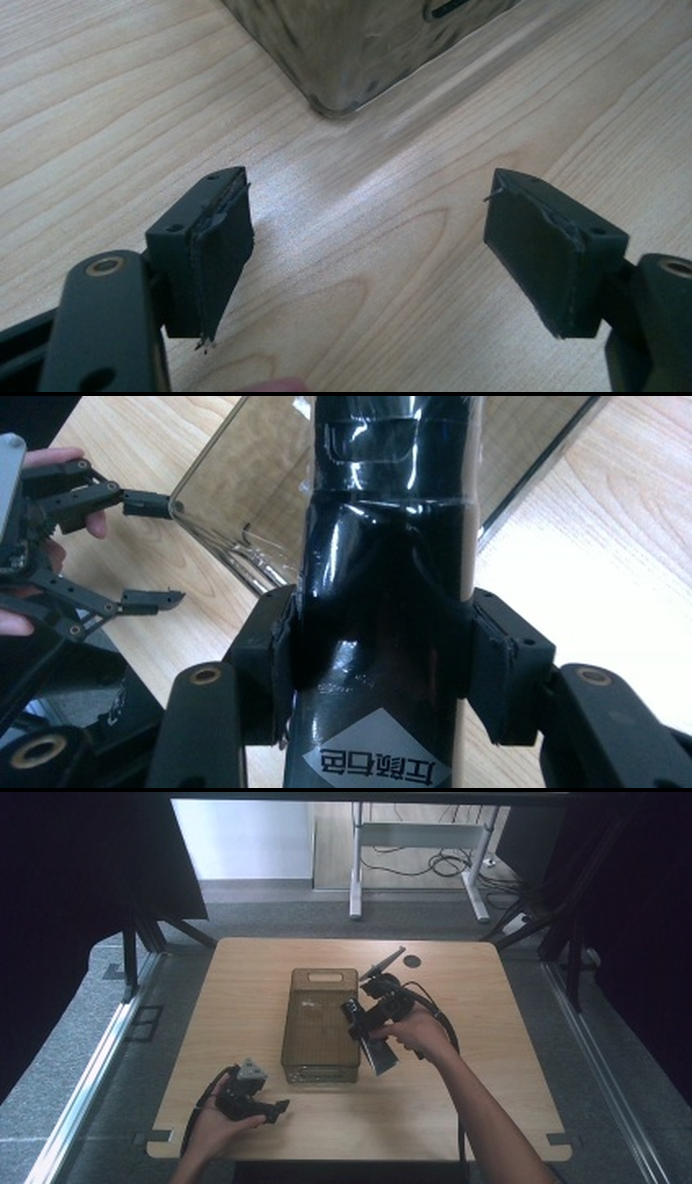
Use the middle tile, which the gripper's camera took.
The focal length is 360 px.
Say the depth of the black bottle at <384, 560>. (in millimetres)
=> 74
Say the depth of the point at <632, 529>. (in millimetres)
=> 207
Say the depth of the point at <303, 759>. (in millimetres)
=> 81
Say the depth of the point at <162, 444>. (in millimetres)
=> 317
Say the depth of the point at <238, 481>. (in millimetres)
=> 244
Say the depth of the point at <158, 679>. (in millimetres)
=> 296
